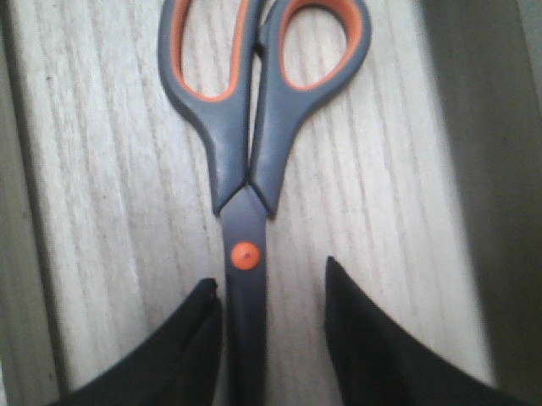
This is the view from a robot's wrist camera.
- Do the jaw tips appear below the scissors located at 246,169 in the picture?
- Yes.
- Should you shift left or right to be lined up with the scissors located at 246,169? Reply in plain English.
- Confirmed: left.
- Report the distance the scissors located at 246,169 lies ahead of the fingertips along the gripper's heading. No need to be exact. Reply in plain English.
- Around 0.05 m forward.
